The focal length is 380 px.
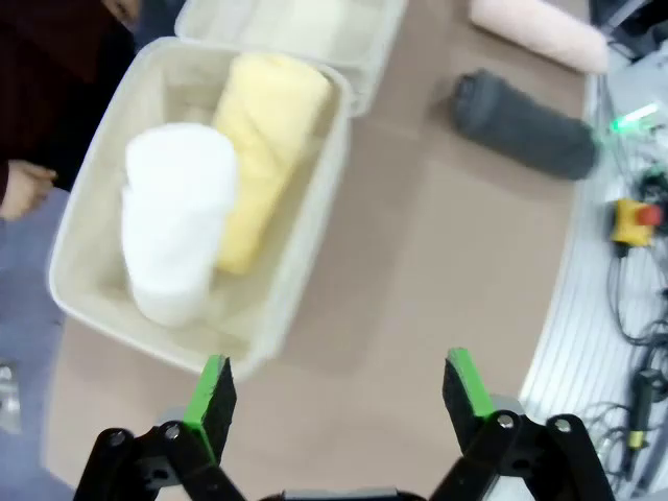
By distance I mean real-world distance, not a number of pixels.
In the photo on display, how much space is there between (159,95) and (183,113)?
60 millimetres

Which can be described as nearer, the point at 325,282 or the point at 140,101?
the point at 140,101

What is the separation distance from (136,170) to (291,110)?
12.9 centimetres

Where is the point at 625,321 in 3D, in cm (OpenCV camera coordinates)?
(57.0, 12.8, 57.5)

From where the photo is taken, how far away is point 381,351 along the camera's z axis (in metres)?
0.42

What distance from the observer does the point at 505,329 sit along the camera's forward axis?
42.7 cm

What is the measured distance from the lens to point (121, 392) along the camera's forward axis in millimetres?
403

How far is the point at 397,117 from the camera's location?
444mm

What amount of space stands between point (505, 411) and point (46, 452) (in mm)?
611

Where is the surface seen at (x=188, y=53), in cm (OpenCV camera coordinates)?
(-14.3, -19.9, 31.8)

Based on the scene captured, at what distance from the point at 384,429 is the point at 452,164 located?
0.33 metres

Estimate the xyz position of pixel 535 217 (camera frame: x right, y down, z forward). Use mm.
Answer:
(261, -50, 440)

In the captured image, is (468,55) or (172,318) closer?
(172,318)

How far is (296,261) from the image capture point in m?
0.32

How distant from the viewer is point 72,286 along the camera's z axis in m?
0.30

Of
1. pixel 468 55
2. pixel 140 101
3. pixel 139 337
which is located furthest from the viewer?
pixel 468 55

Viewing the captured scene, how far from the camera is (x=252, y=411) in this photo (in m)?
0.41

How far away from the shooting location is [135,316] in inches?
13.58

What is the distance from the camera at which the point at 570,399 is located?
559 millimetres

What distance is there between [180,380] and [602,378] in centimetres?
71.5

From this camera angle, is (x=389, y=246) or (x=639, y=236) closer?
(x=389, y=246)

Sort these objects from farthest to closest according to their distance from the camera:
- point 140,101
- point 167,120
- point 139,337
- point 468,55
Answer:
point 468,55 → point 167,120 → point 140,101 → point 139,337

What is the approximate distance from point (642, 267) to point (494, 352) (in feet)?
1.53
